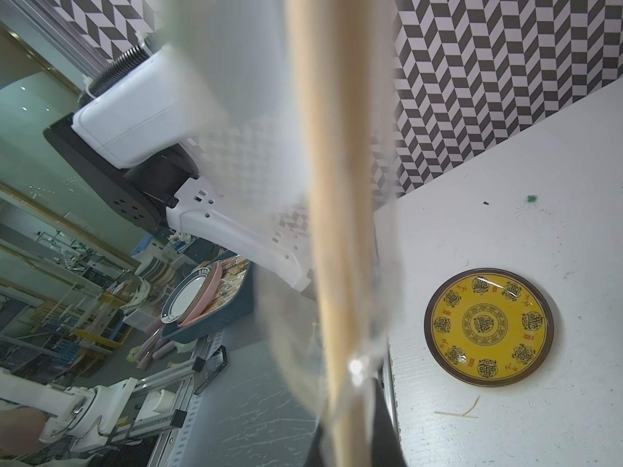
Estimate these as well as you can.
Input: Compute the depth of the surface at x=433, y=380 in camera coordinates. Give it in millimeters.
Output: 317 mm.
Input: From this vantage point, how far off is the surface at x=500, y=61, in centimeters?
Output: 43.9 cm.
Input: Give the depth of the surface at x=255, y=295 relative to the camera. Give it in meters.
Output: 0.685 m.
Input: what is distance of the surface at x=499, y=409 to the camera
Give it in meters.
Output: 0.258 m.
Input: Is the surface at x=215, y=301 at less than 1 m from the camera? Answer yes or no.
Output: Yes.
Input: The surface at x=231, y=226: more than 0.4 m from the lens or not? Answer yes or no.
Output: No.
